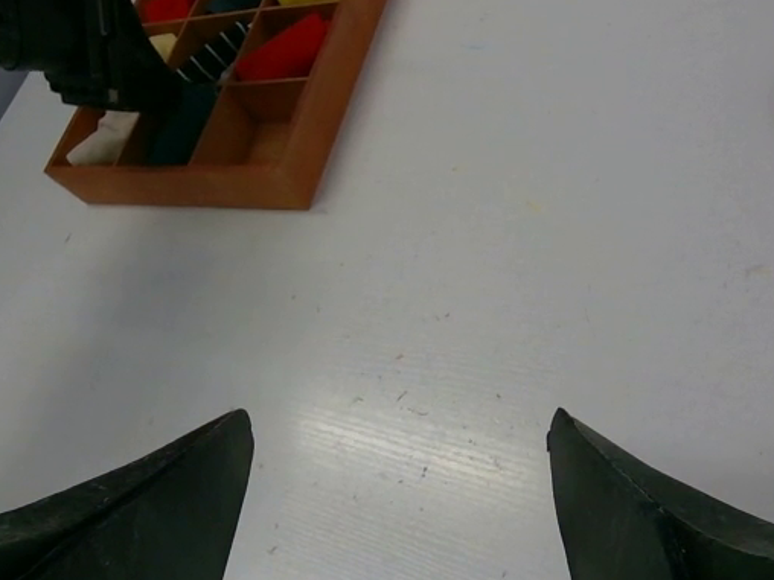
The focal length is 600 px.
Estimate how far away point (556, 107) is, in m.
0.431
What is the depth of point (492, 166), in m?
0.428
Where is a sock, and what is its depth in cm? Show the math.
Pixel: (287, 57)
Opposite edges: (253, 80), (327, 32)
Size in the image = √((327 - 253)² + (80 - 32)²) = 88 px
True size ≈ 7.3 cm
Distance = focal length · true size / size in the image = 600 · 7.3 / 88 = 49.8 cm
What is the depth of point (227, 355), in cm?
44.4
